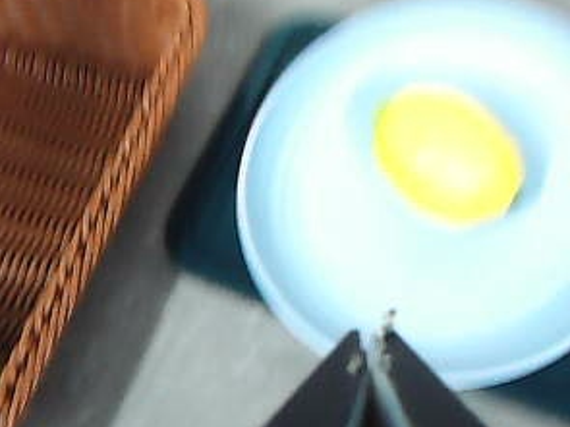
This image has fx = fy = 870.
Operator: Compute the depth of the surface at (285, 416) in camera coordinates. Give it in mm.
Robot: 102 mm
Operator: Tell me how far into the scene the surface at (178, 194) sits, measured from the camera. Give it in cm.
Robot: 46.0 cm
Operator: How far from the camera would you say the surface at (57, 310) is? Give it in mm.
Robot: 382 mm
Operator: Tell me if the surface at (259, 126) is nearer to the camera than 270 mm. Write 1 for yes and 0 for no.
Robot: 0
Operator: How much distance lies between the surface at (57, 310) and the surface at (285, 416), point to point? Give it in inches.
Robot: 11.7 in
